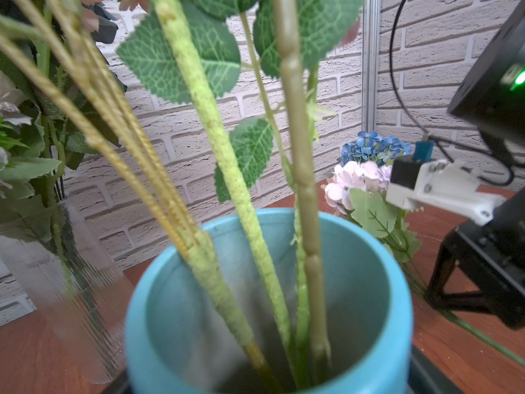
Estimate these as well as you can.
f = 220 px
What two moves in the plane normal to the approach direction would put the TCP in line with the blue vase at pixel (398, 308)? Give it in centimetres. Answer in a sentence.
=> The move is 3.0 centimetres right and 4.0 centimetres up.
